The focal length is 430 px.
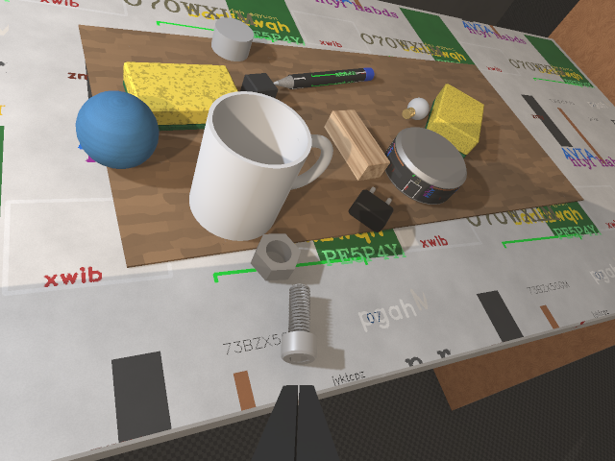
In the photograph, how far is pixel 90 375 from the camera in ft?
0.84

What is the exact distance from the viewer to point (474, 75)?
674 millimetres

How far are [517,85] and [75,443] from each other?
0.76 meters

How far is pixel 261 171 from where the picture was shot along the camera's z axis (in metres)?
0.28

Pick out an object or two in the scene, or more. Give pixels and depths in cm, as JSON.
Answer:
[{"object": "ball", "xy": [117, 130], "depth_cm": 30.2}, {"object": "nut", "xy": [281, 249], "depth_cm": 34.6}, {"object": "sponge", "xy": [178, 91], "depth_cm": 38.1}, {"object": "mug", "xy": [241, 183], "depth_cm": 29.1}, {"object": "charger", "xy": [371, 210], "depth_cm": 39.1}, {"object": "block", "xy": [356, 144], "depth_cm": 43.0}]

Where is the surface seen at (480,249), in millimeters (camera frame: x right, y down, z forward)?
(179, 19, 448)

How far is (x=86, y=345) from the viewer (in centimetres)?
26.5

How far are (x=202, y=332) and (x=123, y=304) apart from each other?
0.180ft

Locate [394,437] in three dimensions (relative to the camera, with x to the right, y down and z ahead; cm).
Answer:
(22.9, 54.6, 114.2)

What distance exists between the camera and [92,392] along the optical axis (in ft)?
0.83

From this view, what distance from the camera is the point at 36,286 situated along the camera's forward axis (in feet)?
0.90

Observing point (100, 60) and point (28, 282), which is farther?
point (100, 60)

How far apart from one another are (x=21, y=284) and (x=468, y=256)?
378 mm

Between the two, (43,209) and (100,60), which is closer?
(43,209)

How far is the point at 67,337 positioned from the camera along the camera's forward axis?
264 millimetres

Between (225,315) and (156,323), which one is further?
(225,315)

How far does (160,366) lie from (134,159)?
0.493ft

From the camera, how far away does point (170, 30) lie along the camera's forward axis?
472mm
